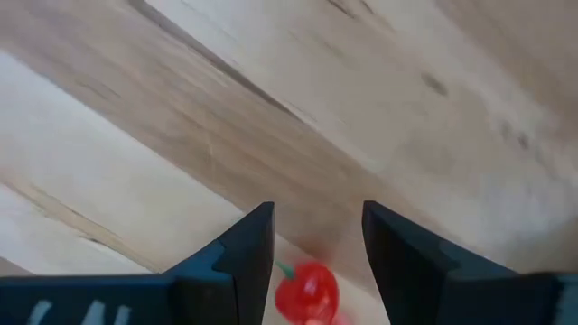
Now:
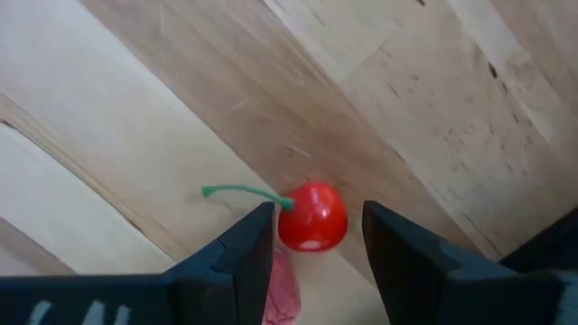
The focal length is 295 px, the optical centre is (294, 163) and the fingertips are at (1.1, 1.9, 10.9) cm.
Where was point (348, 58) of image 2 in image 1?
[379, 151]
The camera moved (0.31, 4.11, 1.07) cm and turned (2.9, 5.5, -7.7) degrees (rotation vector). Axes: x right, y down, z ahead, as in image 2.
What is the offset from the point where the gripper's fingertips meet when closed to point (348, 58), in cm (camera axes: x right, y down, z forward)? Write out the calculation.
Same point in image 1: (379, 151)
Lens distortion: small
With the camera's turn undone = (379, 151) rotated by (-2.9, -5.5, 7.7) degrees = (349, 175)
Disparity in y = 175 - 58 = 117 px
Pixels from centre = 175 - 163 = 12 px
Depth = (focal length * move down - pixels from centre * move ahead) / disparity = (295 * 4.11 - 12 * 1.07) / 117 = (1212.45 - 12.84) / 117 = 1199.61 / 117 = 10.3 cm
Right of the camera = (x - centre x) * depth / focal length = (348 - 294) * 10.3 / 295 = 1.9 cm
Down from the camera = (y - centre y) * depth / focal length = (58 - 163) * 10.3 / 295 = -3.7 cm
From the fingertips = (right, down, depth) - fingertips = (1.9, -3.7, 10.3) - (1.1, 1.9, 10.9) = (0.8, -5.6, -0.6) cm
Would the fingertips close on that exact spot? no
